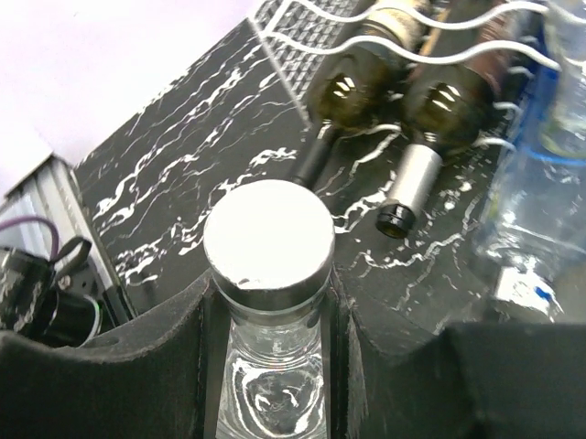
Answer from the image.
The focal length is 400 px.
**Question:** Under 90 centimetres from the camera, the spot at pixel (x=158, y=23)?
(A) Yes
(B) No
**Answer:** A

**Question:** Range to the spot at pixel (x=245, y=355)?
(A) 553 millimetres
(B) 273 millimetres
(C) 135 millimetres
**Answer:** C

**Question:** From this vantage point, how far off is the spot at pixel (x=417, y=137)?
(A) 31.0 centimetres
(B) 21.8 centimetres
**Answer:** A

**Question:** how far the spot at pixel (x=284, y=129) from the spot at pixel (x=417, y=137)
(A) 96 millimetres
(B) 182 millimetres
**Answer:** B

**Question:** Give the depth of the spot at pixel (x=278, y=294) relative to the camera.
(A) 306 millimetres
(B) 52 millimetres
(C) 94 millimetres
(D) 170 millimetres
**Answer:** C

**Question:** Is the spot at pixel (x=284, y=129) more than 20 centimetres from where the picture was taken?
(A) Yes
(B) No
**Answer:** A

